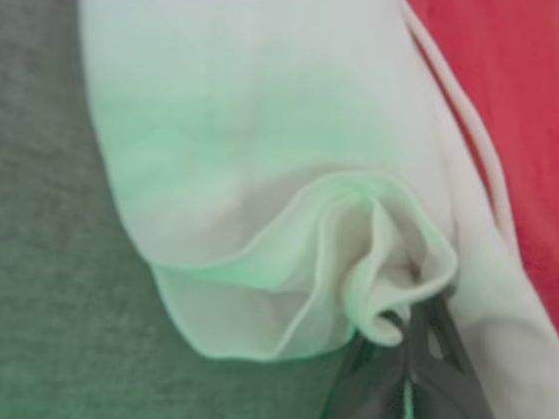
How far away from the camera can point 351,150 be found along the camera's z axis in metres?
0.077

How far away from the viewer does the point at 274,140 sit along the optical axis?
75 mm

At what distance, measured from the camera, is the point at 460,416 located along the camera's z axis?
0.064m

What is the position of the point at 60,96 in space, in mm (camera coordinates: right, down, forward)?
(-26, -14, 69)

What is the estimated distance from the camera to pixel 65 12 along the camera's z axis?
70mm

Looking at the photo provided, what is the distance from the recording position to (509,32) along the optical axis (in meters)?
0.114

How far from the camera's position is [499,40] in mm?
112

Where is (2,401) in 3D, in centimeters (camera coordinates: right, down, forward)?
(-3.0, 2.2, 6.4)

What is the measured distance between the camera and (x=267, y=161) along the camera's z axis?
75 mm

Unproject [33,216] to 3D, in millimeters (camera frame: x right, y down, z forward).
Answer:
(-28, 1, 67)

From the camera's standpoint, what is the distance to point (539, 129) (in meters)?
0.115

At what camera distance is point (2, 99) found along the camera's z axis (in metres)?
0.067
